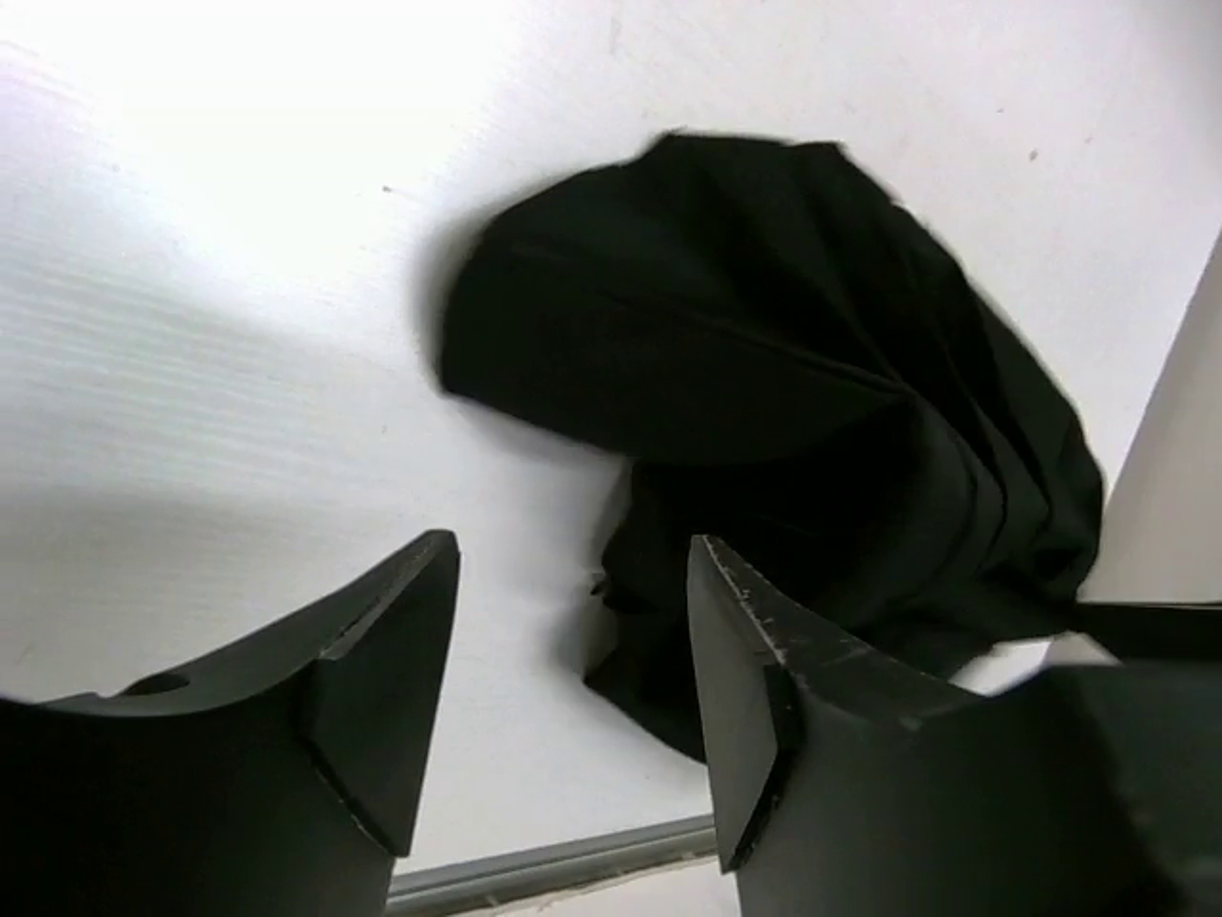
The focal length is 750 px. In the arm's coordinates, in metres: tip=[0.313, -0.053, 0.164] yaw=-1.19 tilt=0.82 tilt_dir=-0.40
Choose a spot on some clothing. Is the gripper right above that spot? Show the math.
Clothing: pixel (718, 310)
Going straight down, the gripper lands at: (321, 396)
Offset right in the image ≈ 0.151 m
Offset up in the image ≈ 0.022 m
Image right, in the arm's axes = (cos(yaw), sin(yaw)) = (cos(-1.19), sin(-1.19)) = (0.372, -0.928)
Image up, in the arm's axes = (-sin(yaw), cos(yaw)) = (0.928, 0.372)
Move = offset right · image right + offset up · image up = 0.151 · (0.372, -0.928) + 0.022 · (0.928, 0.372) = (0.077, -0.132) m
New position = tip + move = (0.313, -0.053) + (0.077, -0.132) = (0.390, -0.185) m
Distance to move = √(0.077² + (-0.132)²) = 0.153 m
Lined up (within 0.02 m)? 0.153 ≥ 0.02, so no
